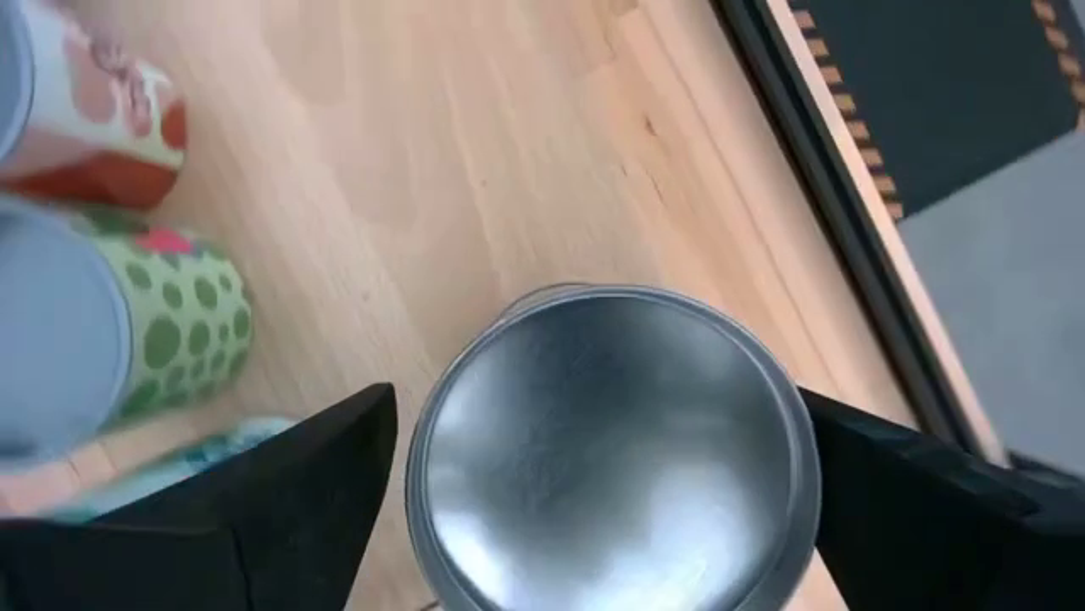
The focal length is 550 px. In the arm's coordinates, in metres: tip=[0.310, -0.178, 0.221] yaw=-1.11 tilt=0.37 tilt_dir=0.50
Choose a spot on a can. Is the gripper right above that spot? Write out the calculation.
Can: pixel (611, 448)
Where the gripper would land: (592, 403)
Offset right in the picture ≈ 0.001 m
Offset up in the picture ≈ -0.004 m
Picture right, in the arm's axes = (cos(yaw), sin(yaw)) = (cos(-1.11), sin(-1.11)) = (0.445, -0.896)
Picture up, in the arm's axes = (-sin(yaw), cos(yaw)) = (0.896, 0.445)
Move = offset right × picture right + offset up × picture up = 0.001 × (0.445, -0.896) + (-0.004) × (0.896, 0.445) = (-0.003, -0.003) m
Goal = tip + move = (0.310, -0.178) + (-0.003, -0.003) = (0.307, -0.181) m
Length of the move = √((-0.003)² + (-0.003)²) = 0.004 m
Lined up (within 0.02 m)? 0.004 < 0.02, so yes
